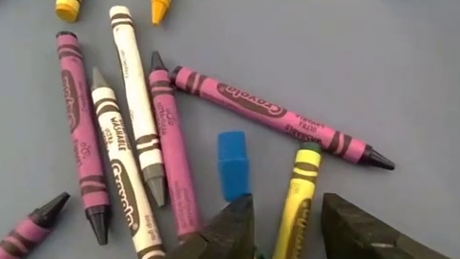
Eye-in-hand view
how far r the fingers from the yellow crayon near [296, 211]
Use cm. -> 0.5 cm
